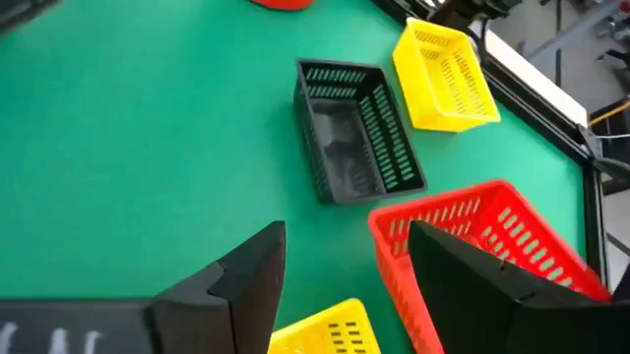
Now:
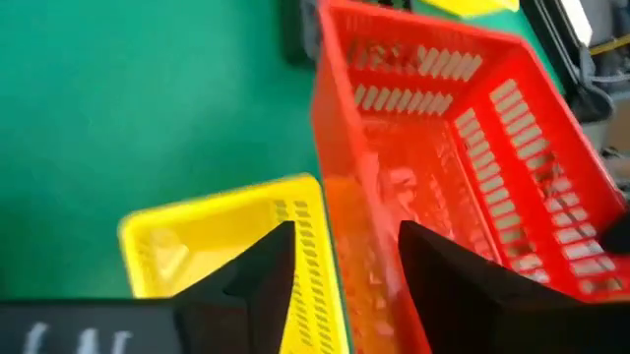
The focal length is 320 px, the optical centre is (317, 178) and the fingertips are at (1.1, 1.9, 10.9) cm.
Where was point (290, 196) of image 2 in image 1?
[343, 318]
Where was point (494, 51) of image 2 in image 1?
[487, 192]
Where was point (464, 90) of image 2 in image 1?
[476, 216]
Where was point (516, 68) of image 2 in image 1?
[506, 200]
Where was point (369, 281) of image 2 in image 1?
out of view
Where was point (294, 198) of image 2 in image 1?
[346, 320]
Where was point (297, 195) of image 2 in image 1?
[348, 316]
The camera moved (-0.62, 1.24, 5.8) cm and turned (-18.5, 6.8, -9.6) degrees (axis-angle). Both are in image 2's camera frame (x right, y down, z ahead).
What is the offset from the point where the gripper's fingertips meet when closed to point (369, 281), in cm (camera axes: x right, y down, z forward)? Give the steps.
Match in image 1: out of view, so can't triangulate
Estimated depth ≈ 10.8 cm
Right of the camera = (x − centre x) × depth / focal length = (369 − 317) × 10.8 / 320 = 1.8 cm
Down from the camera = (y − centre y) × depth / focal length = (281 − 178) × 10.8 / 320 = 3.5 cm
From the fingertips = (right, down, depth) − fingertips = (1.8, 3.5, 10.8) − (1.1, 1.9, 10.9) = (0.7, 1.6, -0.1) cm
Between the fingers? maybe
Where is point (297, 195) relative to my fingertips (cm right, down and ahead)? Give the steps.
Match in image 1: (348, 316)
Lens distortion: small, but the parallax is too slight for a reliable depth
Estimated depth ≈ 20.8 cm
Right of the camera = (x − centre x) × depth / focal length = (297 − 317) × 20.8 / 320 = -1.3 cm
Down from the camera = (y − centre y) × depth / focal length = (195 − 178) × 20.8 / 320 = 1.1 cm
From the fingertips = (right, down, depth) − fingertips = (-1.3, 1.1, 20.8) − (1.1, 1.9, 10.9) = (-2.4, -0.8, 9.9) cm
Between the fingers? no
